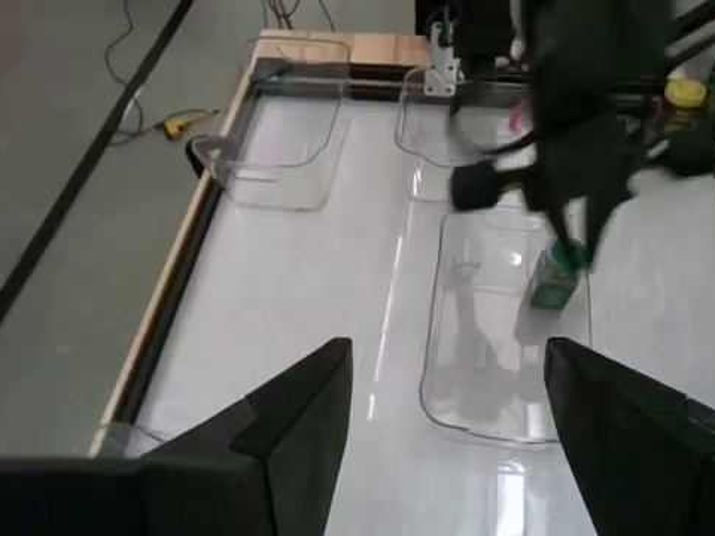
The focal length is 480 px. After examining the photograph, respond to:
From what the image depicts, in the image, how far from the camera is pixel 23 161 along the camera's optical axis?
2085mm

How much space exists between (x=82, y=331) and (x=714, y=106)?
1755 mm

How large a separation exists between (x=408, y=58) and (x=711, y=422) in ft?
2.87

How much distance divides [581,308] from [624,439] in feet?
1.84

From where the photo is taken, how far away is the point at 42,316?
1.68 m

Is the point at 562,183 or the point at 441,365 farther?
the point at 441,365

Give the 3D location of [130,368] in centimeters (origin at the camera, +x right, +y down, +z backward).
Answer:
(-26.6, 11.9, -59.4)

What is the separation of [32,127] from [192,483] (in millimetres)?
2618

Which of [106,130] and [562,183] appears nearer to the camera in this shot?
[562,183]

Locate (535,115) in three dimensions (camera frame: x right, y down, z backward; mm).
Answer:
(125, -107, -328)

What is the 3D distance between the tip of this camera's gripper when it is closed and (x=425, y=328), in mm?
491

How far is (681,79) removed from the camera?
621 mm

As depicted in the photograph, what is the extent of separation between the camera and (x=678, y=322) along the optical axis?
55.4cm

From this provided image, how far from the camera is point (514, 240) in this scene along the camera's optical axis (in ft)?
2.10

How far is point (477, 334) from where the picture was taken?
0.58 meters

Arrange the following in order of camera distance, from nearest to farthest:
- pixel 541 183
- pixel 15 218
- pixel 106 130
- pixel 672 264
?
pixel 541 183
pixel 672 264
pixel 15 218
pixel 106 130

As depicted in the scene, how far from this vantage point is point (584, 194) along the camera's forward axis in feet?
1.05

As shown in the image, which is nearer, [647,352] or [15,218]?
[647,352]

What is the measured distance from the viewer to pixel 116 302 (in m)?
1.67

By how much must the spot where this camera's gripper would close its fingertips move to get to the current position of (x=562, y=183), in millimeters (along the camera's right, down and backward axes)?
(119, -78, -211)

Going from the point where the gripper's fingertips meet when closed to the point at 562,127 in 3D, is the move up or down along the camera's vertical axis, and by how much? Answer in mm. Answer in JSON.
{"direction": "up", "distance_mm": 115}

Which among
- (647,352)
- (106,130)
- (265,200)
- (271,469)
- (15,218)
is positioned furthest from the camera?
(106,130)

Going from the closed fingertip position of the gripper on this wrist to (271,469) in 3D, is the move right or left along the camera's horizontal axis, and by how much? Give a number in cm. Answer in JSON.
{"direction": "left", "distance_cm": 3.2}

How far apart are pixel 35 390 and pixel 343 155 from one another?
1347 mm

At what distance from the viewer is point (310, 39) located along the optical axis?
87.6cm

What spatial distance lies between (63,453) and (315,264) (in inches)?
47.55

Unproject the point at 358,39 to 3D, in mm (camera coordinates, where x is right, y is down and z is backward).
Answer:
(3, -418, -886)
